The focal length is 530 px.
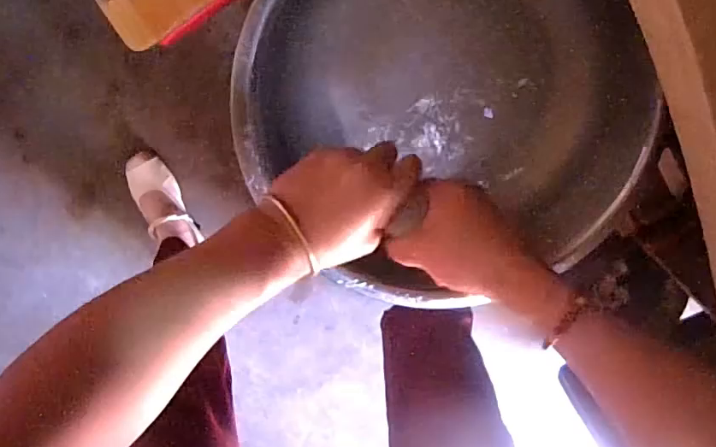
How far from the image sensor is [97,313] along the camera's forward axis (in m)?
0.245

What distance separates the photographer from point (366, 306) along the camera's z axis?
3.523ft

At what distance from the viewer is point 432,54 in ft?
1.447

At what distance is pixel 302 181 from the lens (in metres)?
0.343

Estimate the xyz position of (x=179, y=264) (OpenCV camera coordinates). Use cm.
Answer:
(-9.9, 2.2, 27.8)

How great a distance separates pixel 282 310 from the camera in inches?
42.21

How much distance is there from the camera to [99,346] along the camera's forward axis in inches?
9.49

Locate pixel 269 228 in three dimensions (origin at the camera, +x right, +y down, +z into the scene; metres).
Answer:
(-0.054, 0.003, 0.318)

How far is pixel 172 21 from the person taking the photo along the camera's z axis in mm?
312

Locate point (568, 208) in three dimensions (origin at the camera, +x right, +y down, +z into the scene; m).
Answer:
(0.201, -0.015, 0.479)

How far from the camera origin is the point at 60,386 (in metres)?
0.219

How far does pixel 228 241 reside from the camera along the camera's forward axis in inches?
11.73
